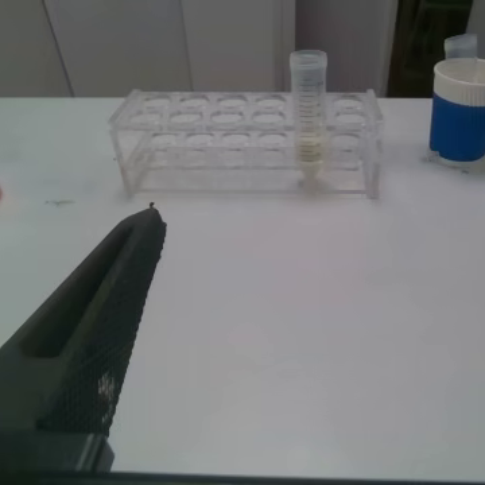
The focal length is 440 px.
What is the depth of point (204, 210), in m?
0.398
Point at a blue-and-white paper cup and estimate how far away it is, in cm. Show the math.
Location: (460, 135)
Endpoints: (470, 162), (477, 59)
Size in the image = sqrt((477 - 470)^2 + (162 - 59)^2) = 103 px
Actual size ≈ 10.1 cm
Depth = focal length * actual size / size in the image = 440 * 10.1 / 103 = 43.1 cm
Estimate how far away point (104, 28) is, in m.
1.279
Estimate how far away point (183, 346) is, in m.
0.284
